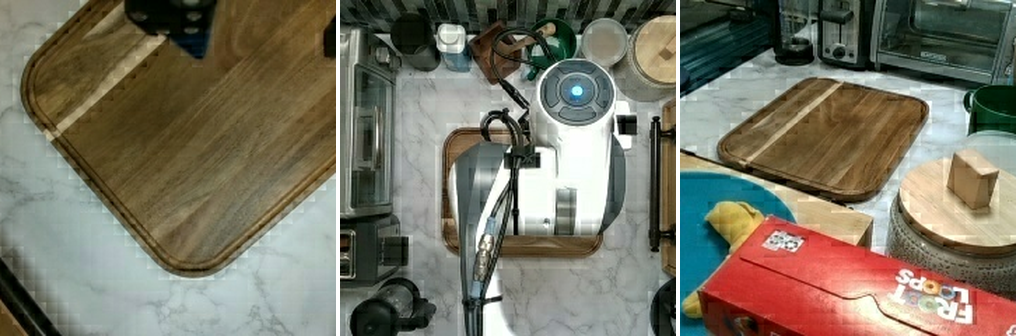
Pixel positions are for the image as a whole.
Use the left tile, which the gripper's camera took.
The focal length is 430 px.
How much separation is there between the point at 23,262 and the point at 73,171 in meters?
0.11

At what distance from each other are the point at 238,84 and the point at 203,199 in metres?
0.13

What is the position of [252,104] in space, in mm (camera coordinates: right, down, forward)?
(89, -67, 450)

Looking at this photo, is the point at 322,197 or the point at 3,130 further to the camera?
the point at 3,130

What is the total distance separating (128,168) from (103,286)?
130 millimetres

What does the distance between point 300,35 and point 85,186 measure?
28.1 centimetres

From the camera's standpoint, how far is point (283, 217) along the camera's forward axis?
0.44 meters

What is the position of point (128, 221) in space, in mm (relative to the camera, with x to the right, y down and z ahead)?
(-42, 57, 457)

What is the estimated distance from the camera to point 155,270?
46.3cm

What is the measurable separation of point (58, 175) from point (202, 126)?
0.17m

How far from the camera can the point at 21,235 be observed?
19.03 inches

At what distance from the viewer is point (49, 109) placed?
47.9 cm

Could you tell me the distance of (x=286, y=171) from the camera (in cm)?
44.1

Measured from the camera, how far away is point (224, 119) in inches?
17.78

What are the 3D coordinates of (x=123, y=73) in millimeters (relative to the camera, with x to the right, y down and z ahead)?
(-48, -103, 469)

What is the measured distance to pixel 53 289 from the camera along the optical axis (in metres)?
0.47

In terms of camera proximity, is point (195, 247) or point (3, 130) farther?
point (3, 130)

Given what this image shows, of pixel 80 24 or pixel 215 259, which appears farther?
pixel 80 24

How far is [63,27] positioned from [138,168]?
181 mm

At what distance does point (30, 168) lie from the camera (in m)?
0.49

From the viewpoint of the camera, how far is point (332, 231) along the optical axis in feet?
1.46
